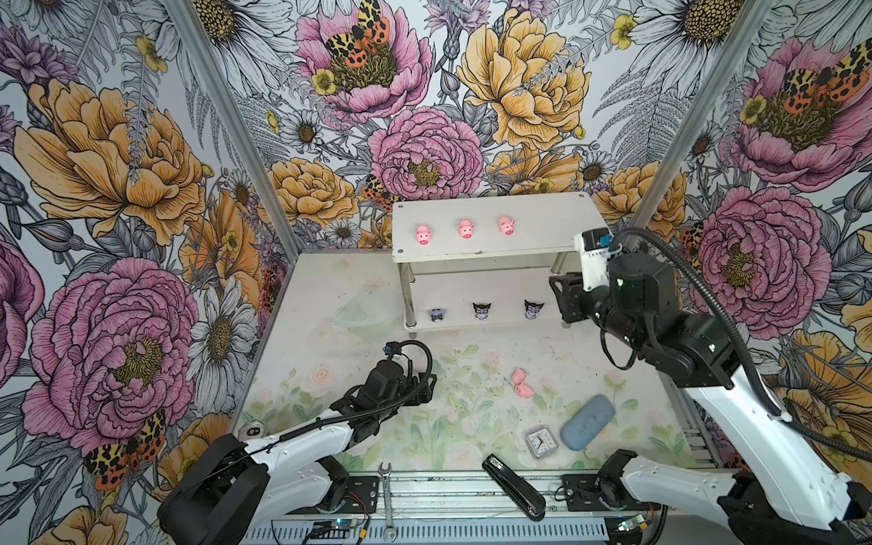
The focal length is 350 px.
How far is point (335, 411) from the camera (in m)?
0.618
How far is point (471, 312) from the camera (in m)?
0.959
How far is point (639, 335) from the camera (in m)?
0.452
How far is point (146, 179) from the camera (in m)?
0.642
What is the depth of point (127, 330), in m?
0.608
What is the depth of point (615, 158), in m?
1.007
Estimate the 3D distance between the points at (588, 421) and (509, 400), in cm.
19.3
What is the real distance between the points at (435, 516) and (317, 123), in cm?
99.1
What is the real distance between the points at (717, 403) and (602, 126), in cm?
80.1
